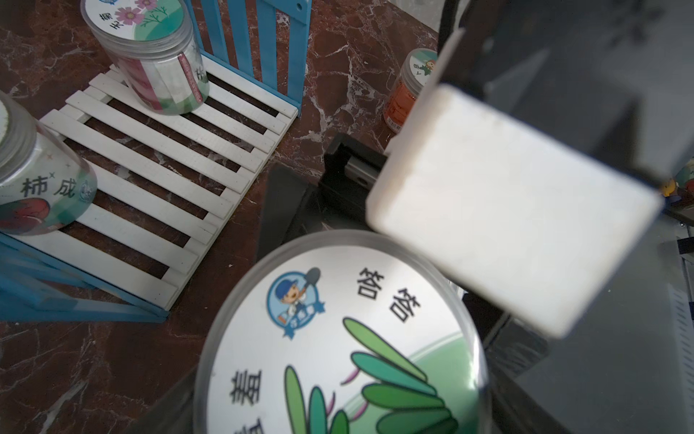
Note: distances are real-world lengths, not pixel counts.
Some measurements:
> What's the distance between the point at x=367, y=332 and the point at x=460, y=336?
around 1.1 inches
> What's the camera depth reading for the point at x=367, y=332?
around 2.9 inches
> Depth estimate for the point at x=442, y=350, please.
around 2.9 inches
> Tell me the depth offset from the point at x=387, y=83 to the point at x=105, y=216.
around -7.7 inches
